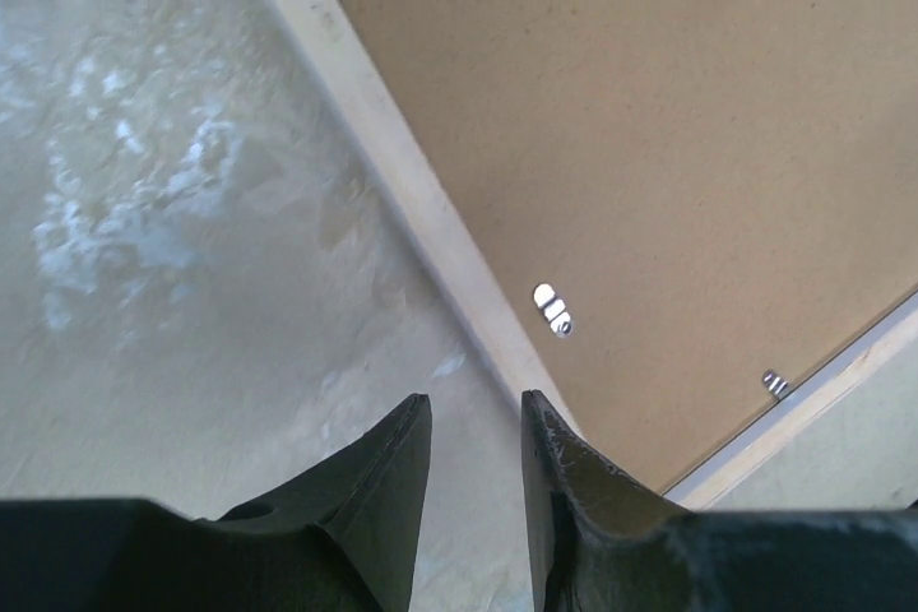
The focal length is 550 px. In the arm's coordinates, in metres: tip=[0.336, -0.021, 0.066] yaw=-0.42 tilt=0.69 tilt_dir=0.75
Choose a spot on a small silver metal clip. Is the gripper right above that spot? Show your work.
Small silver metal clip: at (551, 305)
Where the gripper would land: (435, 351)
Offset right in the picture ≈ 0.041 m
Offset up in the picture ≈ 0.016 m
Picture right, in the arm's axes = (cos(yaw), sin(yaw)) = (cos(-0.42), sin(-0.42)) = (0.913, -0.408)
Picture up, in the arm's axes = (-sin(yaw), cos(yaw)) = (0.408, 0.913)
Move = offset right × picture right + offset up × picture up = 0.041 × (0.913, -0.408) + 0.016 × (0.408, 0.913) = (0.044, -0.002) m
Target = tip + move = (0.336, -0.021) + (0.044, -0.002) = (0.380, -0.023) m
Distance to move = √(0.044² + (-0.002)²) = 0.044 m
Lined up (within 0.02 m)? 0.044 ≥ 0.02, so no
